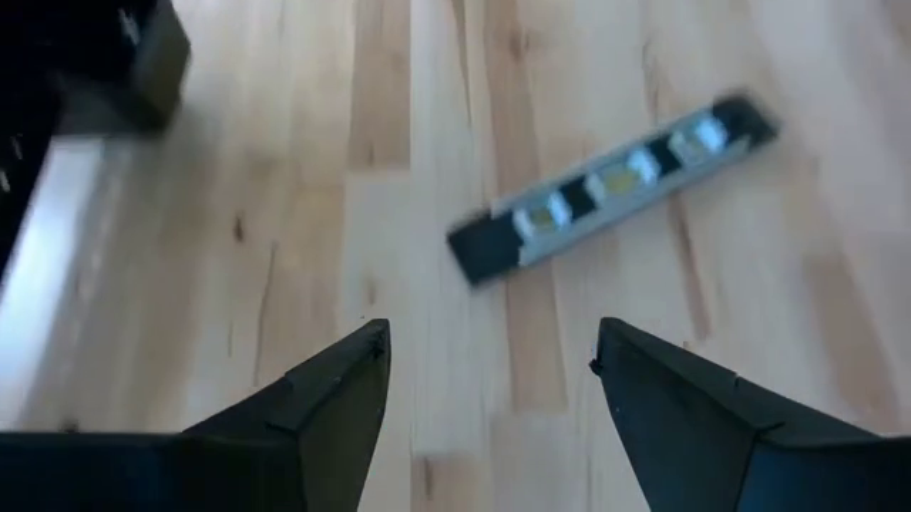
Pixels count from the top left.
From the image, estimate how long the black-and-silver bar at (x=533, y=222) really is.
225 mm
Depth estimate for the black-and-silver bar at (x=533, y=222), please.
280 mm
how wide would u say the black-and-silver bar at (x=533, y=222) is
40 mm
